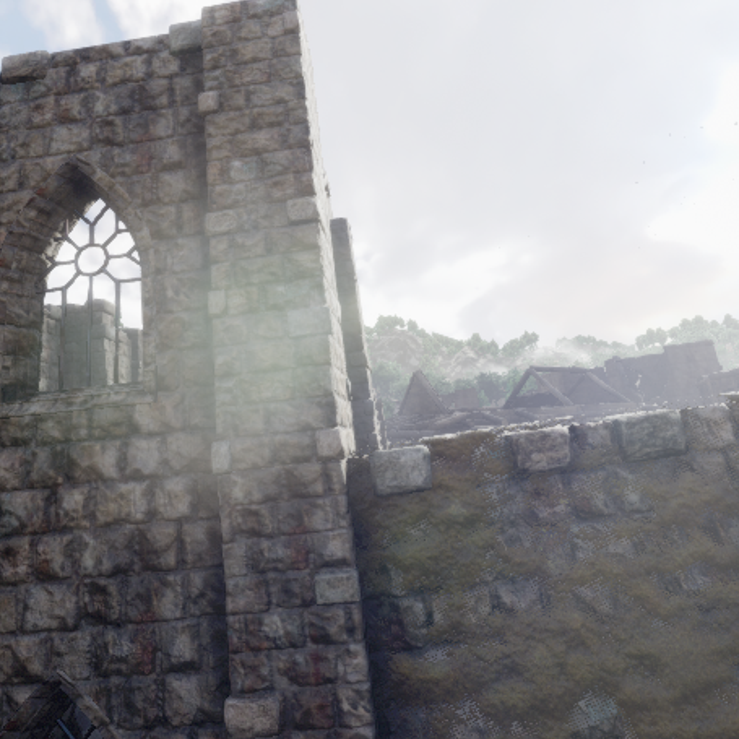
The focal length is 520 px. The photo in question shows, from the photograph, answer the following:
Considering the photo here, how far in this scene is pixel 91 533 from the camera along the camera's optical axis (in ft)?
18.8

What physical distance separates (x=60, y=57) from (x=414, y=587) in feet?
27.2

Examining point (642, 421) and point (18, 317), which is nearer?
point (642, 421)

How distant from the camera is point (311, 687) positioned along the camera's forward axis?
16.9 ft

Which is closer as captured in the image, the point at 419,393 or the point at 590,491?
the point at 590,491

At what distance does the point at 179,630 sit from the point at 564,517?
13.4ft

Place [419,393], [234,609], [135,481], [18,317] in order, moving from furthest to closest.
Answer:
[419,393]
[18,317]
[135,481]
[234,609]

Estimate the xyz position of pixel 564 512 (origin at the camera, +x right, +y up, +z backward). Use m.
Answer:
(1.95, -1.41, -5.58)

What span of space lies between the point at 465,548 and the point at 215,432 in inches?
115

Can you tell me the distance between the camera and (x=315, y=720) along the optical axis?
16.8ft

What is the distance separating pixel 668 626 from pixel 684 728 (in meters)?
0.83

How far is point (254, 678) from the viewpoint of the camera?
5.17m

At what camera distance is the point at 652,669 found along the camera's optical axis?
5.34 metres

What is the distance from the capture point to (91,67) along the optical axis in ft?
21.9

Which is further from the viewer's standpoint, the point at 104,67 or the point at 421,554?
the point at 104,67

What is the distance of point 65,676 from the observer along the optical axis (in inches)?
216

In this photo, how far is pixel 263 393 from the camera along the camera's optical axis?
5557mm

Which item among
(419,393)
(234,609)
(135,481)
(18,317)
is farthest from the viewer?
(419,393)

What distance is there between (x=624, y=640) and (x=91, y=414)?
600 cm

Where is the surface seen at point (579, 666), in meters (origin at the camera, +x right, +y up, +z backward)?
(1.96, -2.77, -5.37)

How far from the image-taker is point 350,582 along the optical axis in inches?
206

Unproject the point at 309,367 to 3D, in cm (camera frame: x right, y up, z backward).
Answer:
(-67, 4, -559)

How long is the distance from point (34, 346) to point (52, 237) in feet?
4.88
